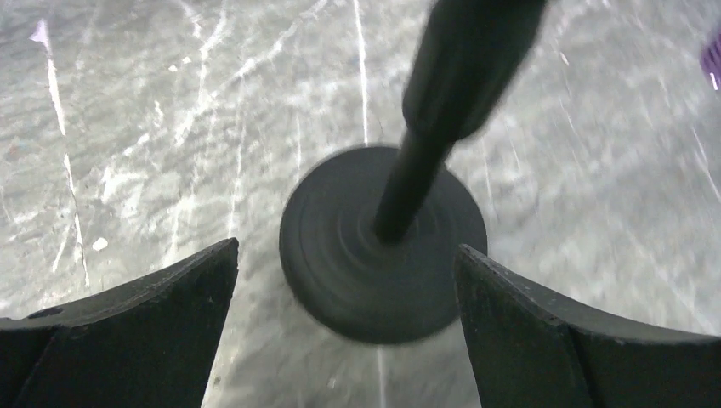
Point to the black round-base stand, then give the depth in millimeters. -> (383, 242), 187 mm
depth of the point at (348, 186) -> The camera is 203 mm from the point at (348, 186).
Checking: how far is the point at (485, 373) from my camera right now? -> Close to 110 mm.
